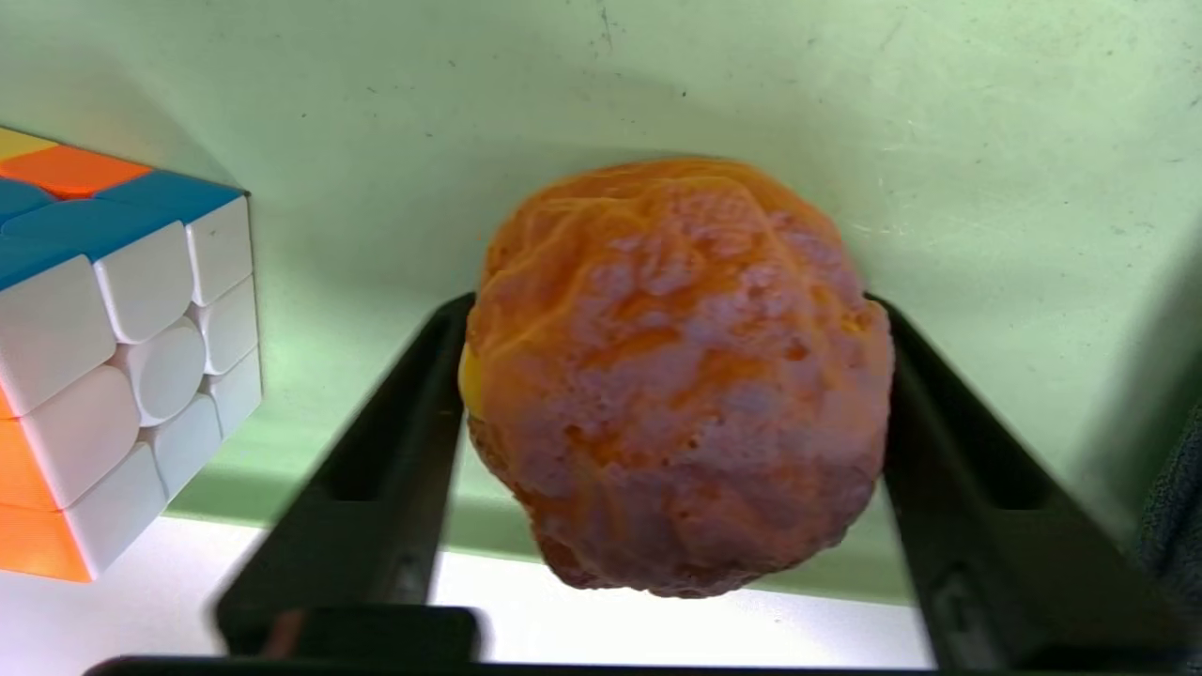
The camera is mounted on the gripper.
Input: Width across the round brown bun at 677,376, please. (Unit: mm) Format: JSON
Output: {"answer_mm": 58}
